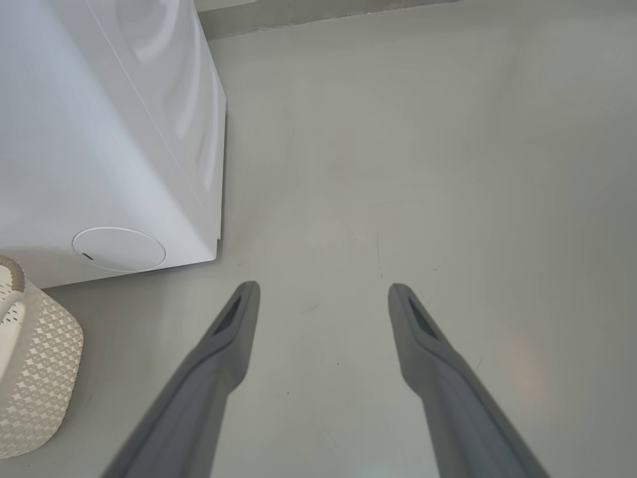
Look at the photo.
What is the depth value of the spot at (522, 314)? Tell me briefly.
38.1 centimetres from the camera.
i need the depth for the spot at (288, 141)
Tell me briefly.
Roughly 60.2 centimetres.
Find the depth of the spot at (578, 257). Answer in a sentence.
The camera is 41.3 centimetres from the spot at (578, 257).
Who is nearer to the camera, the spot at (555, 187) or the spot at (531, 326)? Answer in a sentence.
Pretty sure it's the spot at (531, 326).
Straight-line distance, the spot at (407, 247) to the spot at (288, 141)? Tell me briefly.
Somewhere around 30.3 centimetres.
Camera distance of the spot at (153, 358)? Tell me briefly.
Roughly 40.1 centimetres from the viewpoint.
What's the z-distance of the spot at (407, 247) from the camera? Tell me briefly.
Depth: 44.8 centimetres.
